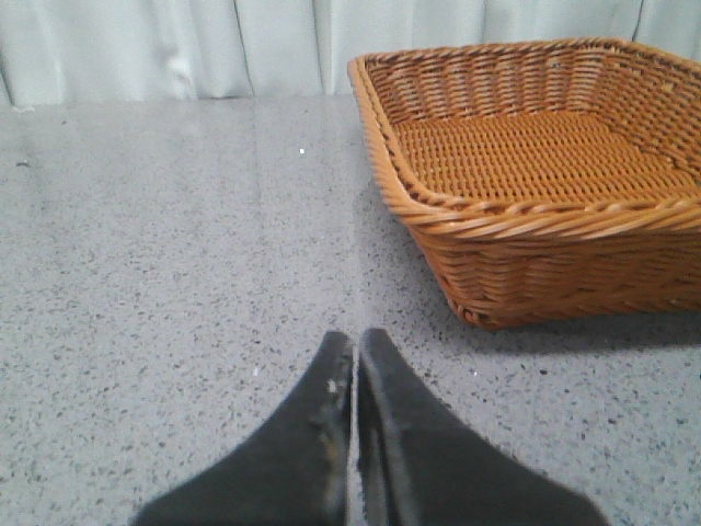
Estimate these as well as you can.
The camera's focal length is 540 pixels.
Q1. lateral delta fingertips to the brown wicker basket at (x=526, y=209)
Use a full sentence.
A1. To be in line with the brown wicker basket at (x=526, y=209), the fingertips should slide 6.1cm right.

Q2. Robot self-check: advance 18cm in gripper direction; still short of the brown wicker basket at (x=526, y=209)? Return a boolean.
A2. false

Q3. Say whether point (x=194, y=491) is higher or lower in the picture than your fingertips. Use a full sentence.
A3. In the picture, point (x=194, y=491) appears lower than the fingertips.

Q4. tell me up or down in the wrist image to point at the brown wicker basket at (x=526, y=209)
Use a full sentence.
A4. To be aimed dead at the brown wicker basket at (x=526, y=209), I should move in my camera view up.

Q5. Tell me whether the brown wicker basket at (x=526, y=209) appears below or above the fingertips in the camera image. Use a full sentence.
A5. The brown wicker basket at (x=526, y=209) appears above the fingertips in the camera image.

